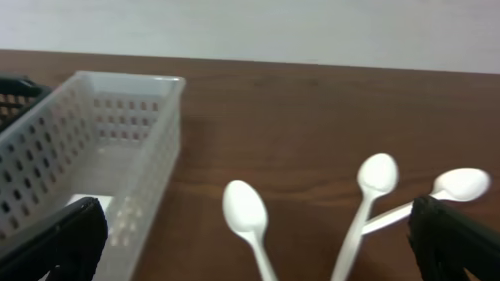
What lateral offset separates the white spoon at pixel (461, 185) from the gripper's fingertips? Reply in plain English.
It comes to 8.5in to the right.

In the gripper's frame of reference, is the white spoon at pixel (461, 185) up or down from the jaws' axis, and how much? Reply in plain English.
It's 5.6in down.

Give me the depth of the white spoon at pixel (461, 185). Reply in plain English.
About 13.1in.

